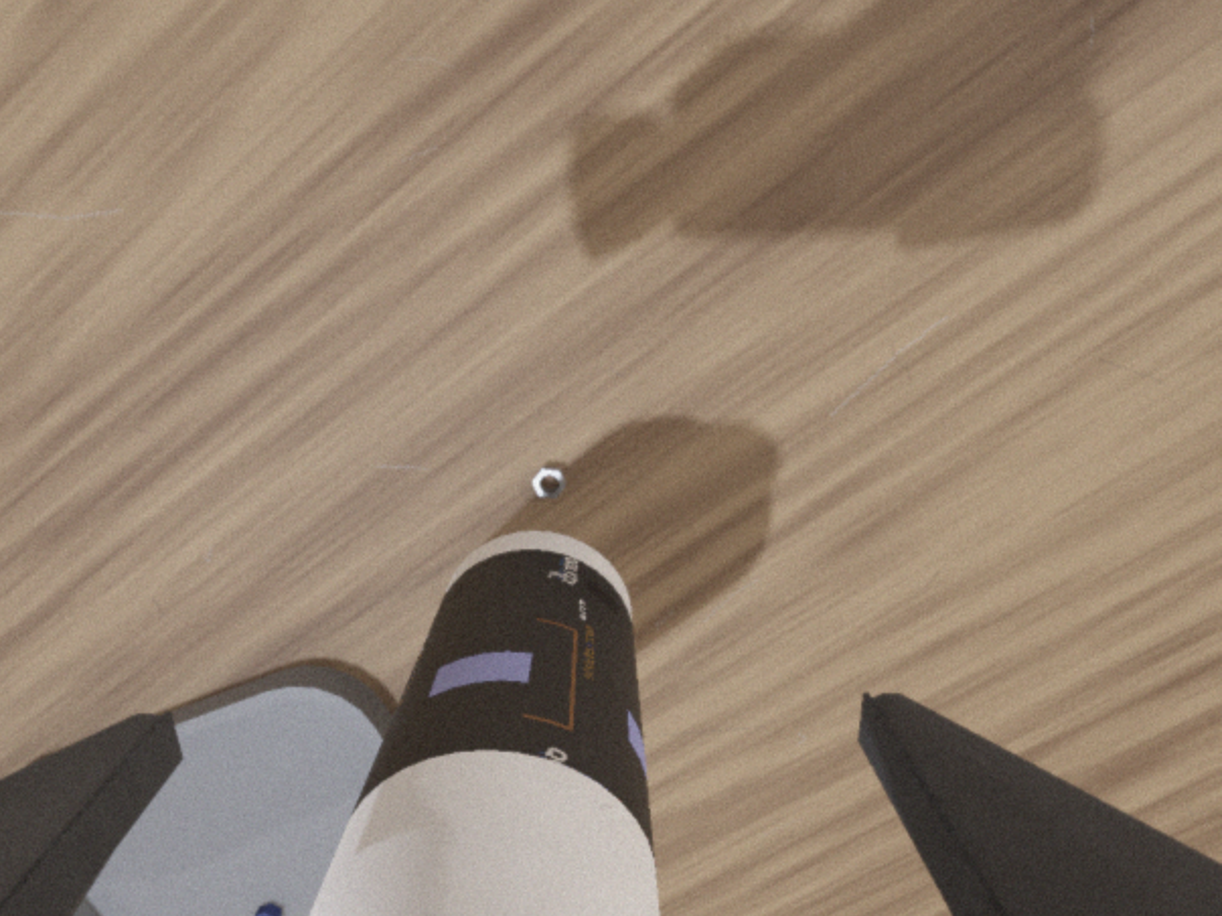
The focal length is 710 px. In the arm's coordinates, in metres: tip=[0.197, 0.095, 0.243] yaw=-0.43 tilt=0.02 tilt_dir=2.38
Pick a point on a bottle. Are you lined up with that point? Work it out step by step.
Bottle: pixel (507, 779)
Where the gripper would land: (566, 415)
Offset right in the picture: about -0.009 m
Offset up in the picture: about -0.041 m
Picture right, in the arm's axes = (cos(yaw), sin(yaw)) = (cos(-0.43), sin(-0.43)) = (0.909, -0.417)
Picture up, in the arm's axes = (-sin(yaw), cos(yaw)) = (0.417, 0.909)
Move = offset right * picture right + offset up * picture up = -0.009 * (0.909, -0.417) + (-0.041) * (0.417, 0.909) = (-0.025, -0.034) m
Goal = tip + move = (0.197, 0.095) + (-0.025, -0.034) = (0.172, 0.061) m
Length of the move = sqrt((-0.025)^2 + (-0.034)^2) = 0.042 m
Lined up (within 0.02 m)? 0.042 >= 0.02, so no
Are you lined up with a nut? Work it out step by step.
Nut: pixel (550, 491)
Where the gripper would land: (566, 415)
Offset right in the picture: about -0.006 m
Offset up in the picture: about -0.025 m
Picture right, in the arm's axes = (cos(yaw), sin(yaw)) = (cos(-0.43), sin(-0.43)) = (0.909, -0.417)
Picture up, in the arm's axes = (-sin(yaw), cos(yaw)) = (0.417, 0.909)
Move = offset right * picture right + offset up * picture up = -0.006 * (0.909, -0.417) + (-0.025) * (0.417, 0.909) = (-0.016, -0.020) m
Goal = tip + move = (0.197, 0.095) + (-0.016, -0.020) = (0.181, 0.075) m
Length of the move = sqrt((-0.016)^2 + (-0.020)^2) = 0.026 m
Lined up (within 0.02 m)? 0.026 >= 0.02, so no
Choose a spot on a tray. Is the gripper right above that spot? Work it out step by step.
Tray: pixel (240, 823)
Where the gripper would land: (566, 415)
Offset right in the picture: about -0.141 m
Offset up in the picture: about -0.165 m
Picture right, in the arm's axes = (cos(yaw), sin(yaw)) = (cos(-0.43), sin(-0.43)) = (0.909, -0.417)
Picture up, in the arm's axes = (-sin(yaw), cos(yaw)) = (0.417, 0.909)
Move = offset right * picture right + offset up * picture up = -0.141 * (0.909, -0.417) + (-0.165) * (0.417, 0.909) = (-0.197, -0.091) m
Goal = tip + move = (0.197, 0.095) + (-0.197, -0.091) = (0.000, 0.004) m
Length of the move = sqrt((-0.197)^2 + (-0.091)^2) = 0.217 m
Lined up (within 0.02 m)? 0.217 >= 0.02, so no
